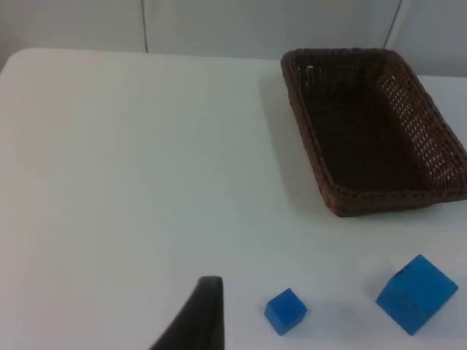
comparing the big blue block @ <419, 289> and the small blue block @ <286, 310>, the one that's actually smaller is the small blue block.
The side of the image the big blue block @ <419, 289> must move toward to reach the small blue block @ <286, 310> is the left.
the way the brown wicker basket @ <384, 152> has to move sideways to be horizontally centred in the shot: left.
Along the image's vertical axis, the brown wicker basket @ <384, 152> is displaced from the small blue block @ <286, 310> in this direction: up.
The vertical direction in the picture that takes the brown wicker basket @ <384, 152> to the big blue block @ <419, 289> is down.
